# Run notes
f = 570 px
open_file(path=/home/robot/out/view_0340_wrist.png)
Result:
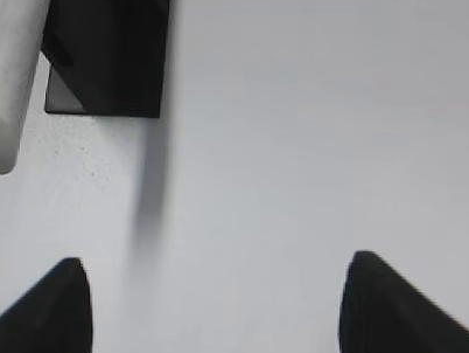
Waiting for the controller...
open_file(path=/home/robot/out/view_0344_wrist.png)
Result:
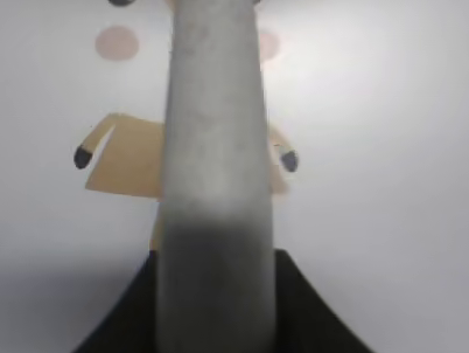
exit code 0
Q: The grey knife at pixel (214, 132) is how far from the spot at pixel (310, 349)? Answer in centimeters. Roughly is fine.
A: roughly 4 cm
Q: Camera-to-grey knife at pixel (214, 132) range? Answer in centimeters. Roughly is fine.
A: roughly 10 cm
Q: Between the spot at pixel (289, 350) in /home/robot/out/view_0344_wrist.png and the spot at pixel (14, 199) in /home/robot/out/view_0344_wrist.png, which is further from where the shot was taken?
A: the spot at pixel (14, 199) in /home/robot/out/view_0344_wrist.png
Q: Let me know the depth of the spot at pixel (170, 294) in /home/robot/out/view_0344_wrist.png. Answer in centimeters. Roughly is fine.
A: roughly 9 cm
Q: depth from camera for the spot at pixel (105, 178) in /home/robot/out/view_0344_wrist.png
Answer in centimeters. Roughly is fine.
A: roughly 17 cm
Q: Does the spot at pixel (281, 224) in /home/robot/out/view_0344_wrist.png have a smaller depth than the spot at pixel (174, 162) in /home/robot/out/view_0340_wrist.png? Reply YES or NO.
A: YES
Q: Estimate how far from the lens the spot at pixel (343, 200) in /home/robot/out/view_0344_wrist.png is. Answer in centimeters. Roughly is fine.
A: roughly 17 cm
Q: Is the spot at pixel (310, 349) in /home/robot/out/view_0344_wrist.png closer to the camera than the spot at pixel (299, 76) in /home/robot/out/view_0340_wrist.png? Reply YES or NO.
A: YES
